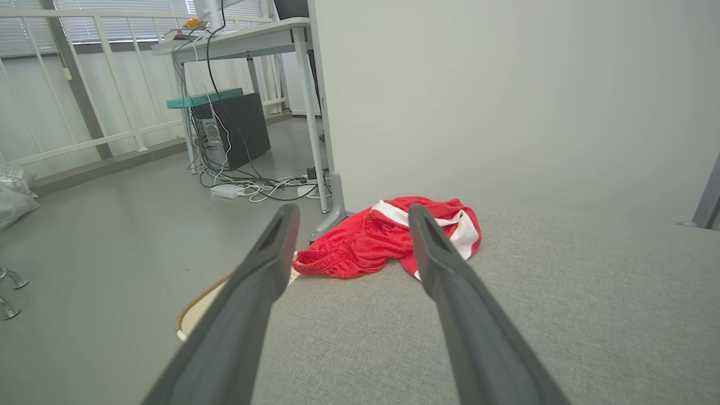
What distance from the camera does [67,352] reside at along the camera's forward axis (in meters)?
0.725

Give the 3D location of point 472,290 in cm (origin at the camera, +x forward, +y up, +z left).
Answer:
(6.9, -2.1, -2.8)

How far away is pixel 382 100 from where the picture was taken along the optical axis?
826 mm

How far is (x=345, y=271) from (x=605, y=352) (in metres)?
0.262

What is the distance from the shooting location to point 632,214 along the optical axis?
61.8cm

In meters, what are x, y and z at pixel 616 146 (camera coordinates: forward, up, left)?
(0.585, 0.122, -0.558)

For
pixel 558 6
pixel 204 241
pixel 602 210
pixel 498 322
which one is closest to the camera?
pixel 498 322

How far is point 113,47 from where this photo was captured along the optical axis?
203.6cm

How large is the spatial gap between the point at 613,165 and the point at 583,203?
0.345ft

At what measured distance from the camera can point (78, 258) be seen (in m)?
1.146

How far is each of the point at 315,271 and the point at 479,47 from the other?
2.059 ft

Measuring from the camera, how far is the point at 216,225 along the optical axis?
1.246 metres

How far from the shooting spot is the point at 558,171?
66.4 centimetres

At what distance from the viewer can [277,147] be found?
230.0 centimetres

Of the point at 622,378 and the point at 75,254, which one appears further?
the point at 75,254

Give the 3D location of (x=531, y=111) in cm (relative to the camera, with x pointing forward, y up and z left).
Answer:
(64.3, 21.4, -40.2)

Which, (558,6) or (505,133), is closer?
(558,6)

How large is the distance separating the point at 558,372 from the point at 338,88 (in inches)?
33.91

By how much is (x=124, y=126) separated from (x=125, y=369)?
2303mm

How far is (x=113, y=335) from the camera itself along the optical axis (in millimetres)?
762

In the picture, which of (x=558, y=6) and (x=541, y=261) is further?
(x=558, y=6)

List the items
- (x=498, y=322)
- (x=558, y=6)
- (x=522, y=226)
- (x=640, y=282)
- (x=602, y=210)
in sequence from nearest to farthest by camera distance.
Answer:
1. (x=498, y=322)
2. (x=640, y=282)
3. (x=522, y=226)
4. (x=558, y=6)
5. (x=602, y=210)

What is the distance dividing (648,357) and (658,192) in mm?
567
